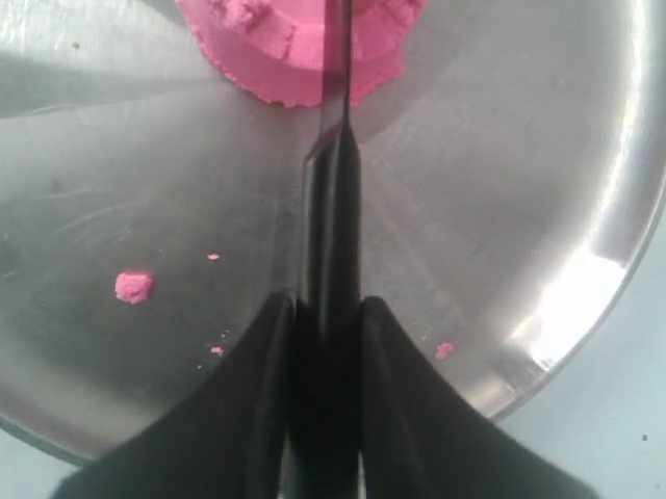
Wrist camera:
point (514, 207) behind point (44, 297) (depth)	23 mm.
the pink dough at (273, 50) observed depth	121 mm.
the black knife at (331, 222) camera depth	110 mm.
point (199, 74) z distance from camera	151 mm.
